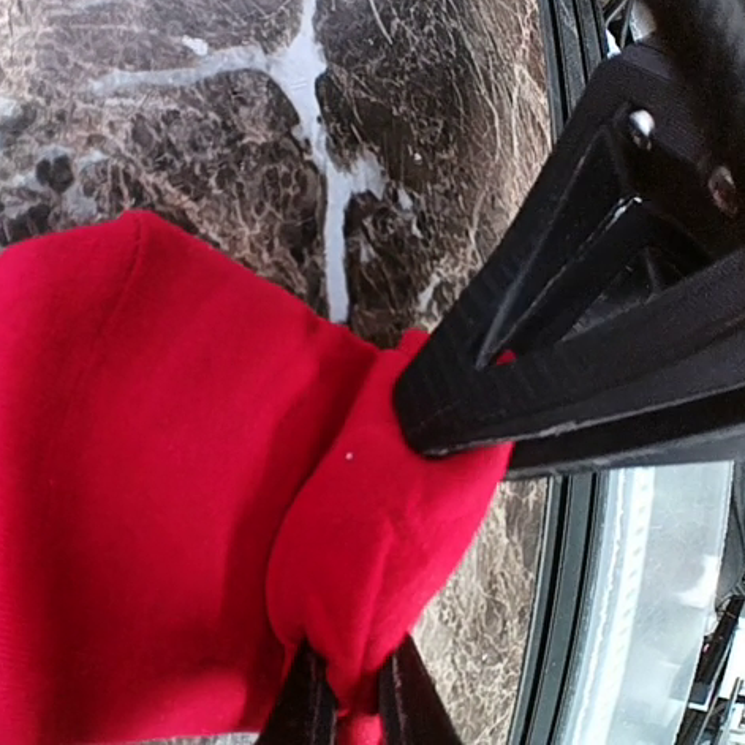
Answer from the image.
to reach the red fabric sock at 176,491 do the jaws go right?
no
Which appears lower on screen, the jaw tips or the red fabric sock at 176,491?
the jaw tips
